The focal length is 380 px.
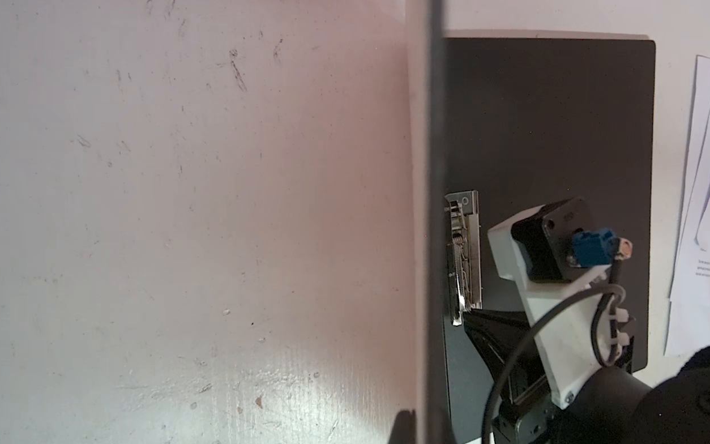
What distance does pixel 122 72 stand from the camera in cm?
22.6

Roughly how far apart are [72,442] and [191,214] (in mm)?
138

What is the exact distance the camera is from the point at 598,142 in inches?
12.23

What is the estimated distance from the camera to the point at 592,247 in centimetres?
15.6

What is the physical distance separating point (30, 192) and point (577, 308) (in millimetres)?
284

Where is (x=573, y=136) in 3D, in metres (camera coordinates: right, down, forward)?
(0.189, -0.069, 0.303)

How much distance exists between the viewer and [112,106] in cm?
22.7

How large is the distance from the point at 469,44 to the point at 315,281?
0.636ft

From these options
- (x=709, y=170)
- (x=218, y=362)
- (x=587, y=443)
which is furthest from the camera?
(x=709, y=170)

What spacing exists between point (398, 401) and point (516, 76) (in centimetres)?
25.5

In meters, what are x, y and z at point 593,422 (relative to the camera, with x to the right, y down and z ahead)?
(0.118, 0.092, 0.172)

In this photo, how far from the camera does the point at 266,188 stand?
0.821ft

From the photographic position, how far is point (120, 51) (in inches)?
8.83

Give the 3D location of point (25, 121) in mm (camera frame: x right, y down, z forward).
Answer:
(-163, -47, 219)

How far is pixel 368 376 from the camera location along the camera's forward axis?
0.285 meters

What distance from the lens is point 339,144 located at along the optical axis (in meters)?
0.258

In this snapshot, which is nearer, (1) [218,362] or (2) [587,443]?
(2) [587,443]

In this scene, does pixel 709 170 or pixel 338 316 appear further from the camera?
pixel 709 170

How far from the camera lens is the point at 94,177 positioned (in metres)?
0.229

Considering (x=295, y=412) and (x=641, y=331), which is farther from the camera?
(x=641, y=331)

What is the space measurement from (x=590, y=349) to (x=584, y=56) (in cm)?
23.6

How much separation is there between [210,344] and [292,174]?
0.368 ft

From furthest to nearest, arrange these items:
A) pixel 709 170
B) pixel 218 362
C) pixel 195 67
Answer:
pixel 709 170
pixel 218 362
pixel 195 67
